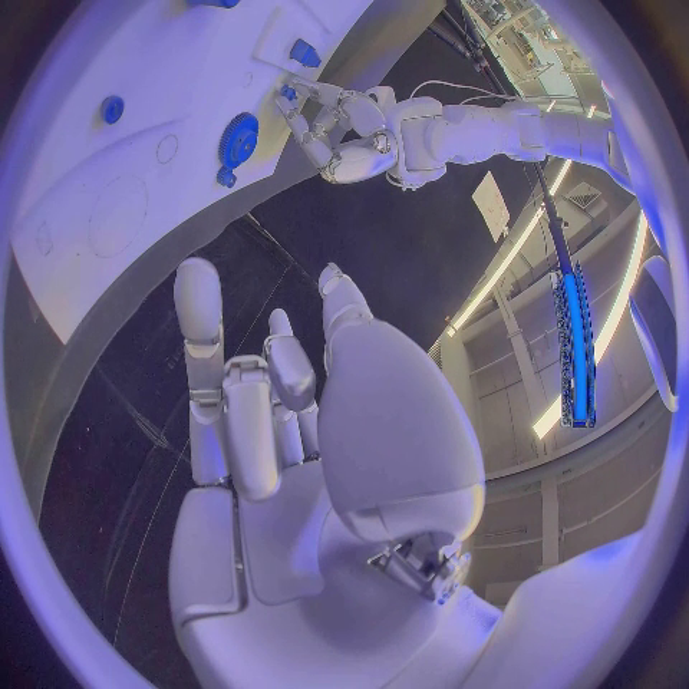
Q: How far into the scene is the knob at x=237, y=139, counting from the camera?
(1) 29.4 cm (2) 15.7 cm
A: 2
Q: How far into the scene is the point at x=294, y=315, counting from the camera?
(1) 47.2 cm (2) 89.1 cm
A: 2
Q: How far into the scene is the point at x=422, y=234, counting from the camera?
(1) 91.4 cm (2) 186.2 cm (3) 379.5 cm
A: 1
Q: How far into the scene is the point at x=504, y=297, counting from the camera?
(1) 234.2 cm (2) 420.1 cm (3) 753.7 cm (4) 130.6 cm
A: 1
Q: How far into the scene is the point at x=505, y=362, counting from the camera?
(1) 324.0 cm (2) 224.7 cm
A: 2
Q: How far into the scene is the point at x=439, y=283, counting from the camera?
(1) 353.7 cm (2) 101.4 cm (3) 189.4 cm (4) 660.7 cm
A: 2
